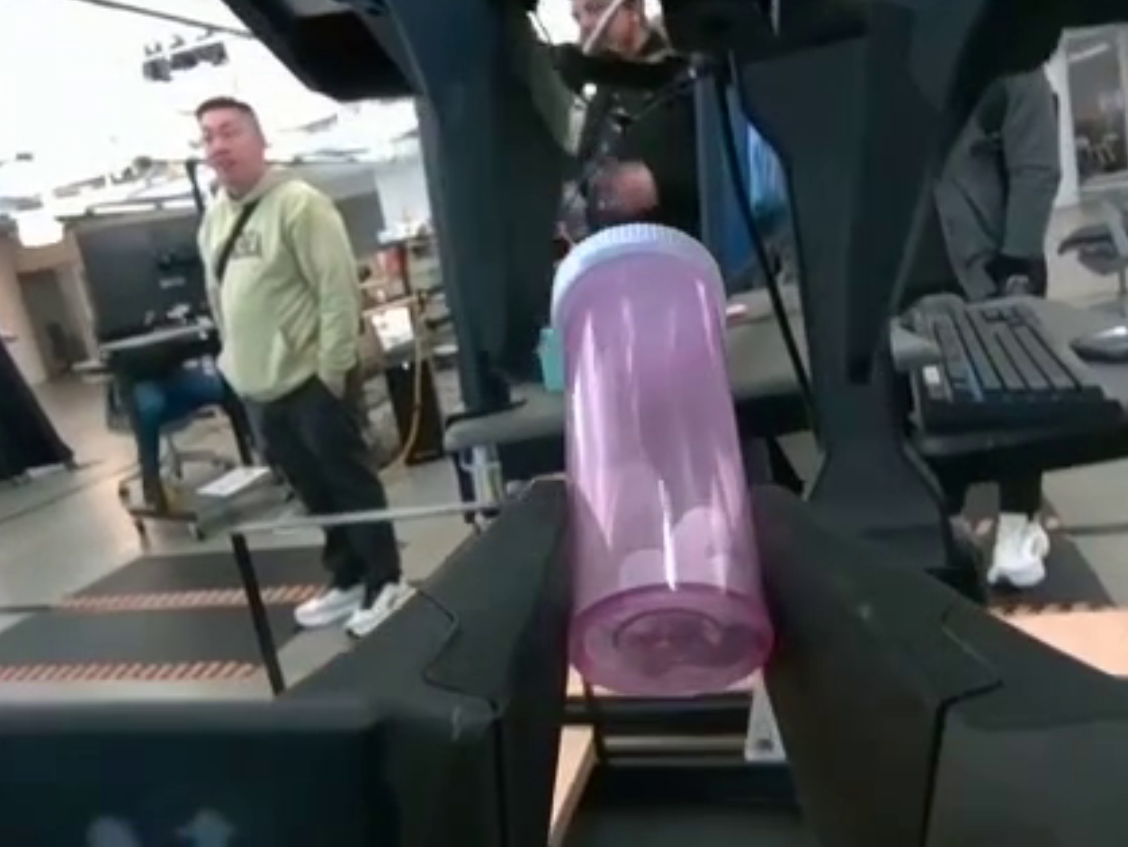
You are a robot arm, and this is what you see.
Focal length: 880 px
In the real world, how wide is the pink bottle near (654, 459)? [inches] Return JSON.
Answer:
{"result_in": 0.8}
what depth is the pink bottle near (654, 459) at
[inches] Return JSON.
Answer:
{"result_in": 4.0}
